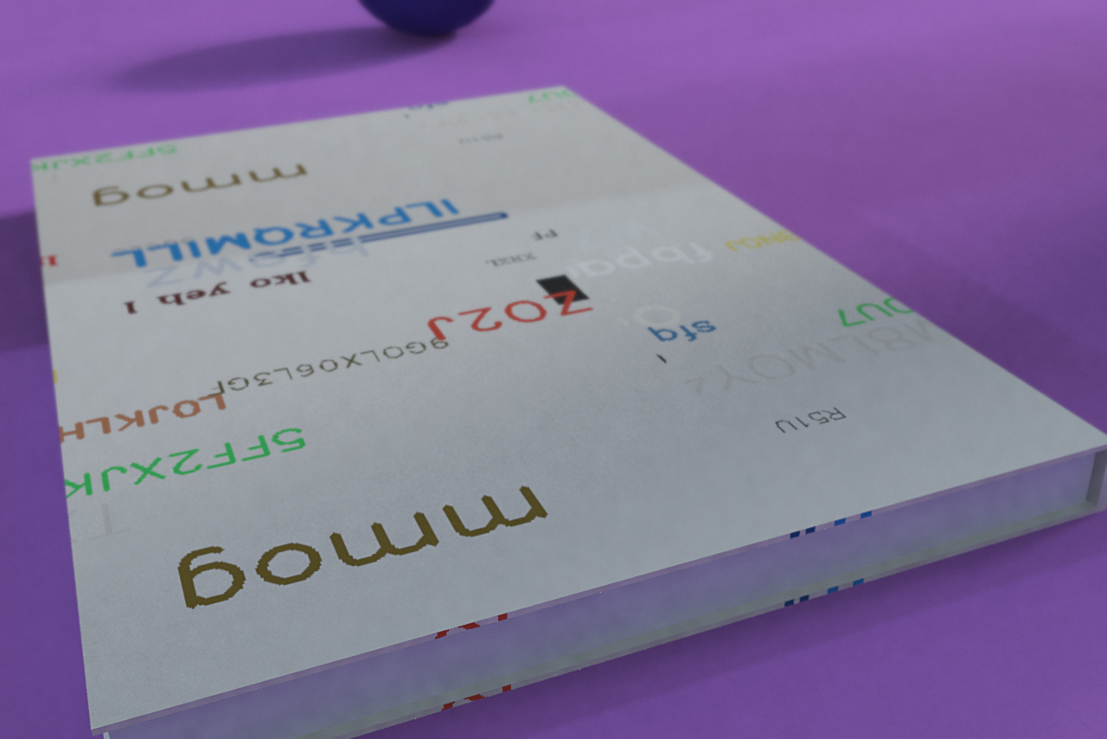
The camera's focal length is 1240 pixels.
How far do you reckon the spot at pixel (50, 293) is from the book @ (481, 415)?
My estimate is 103 mm.
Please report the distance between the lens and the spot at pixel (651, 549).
Somewhere near 169 mm.
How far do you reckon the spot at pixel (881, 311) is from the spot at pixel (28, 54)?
Just about 375 mm.
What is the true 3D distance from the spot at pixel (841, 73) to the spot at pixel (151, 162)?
Roughly 232 mm.
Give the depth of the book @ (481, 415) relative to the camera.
It's 201 mm away.
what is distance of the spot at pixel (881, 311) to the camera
Maybe 231 mm.
